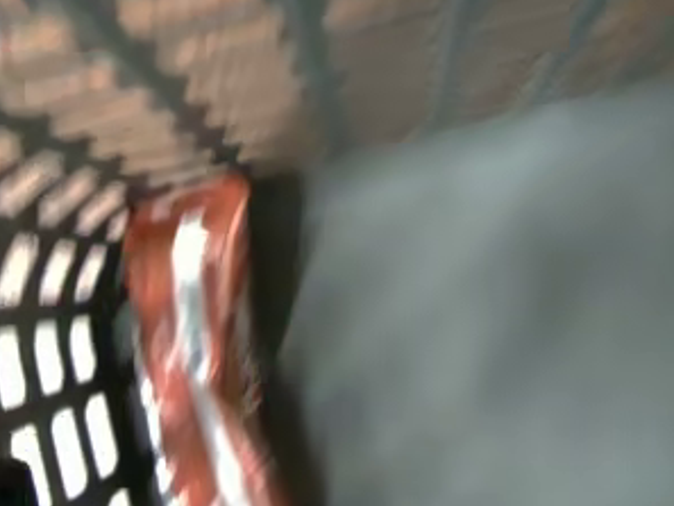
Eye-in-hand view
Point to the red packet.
221,411
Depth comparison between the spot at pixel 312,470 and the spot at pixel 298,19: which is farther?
spot at pixel 312,470
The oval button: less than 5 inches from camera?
Can't see any oval button
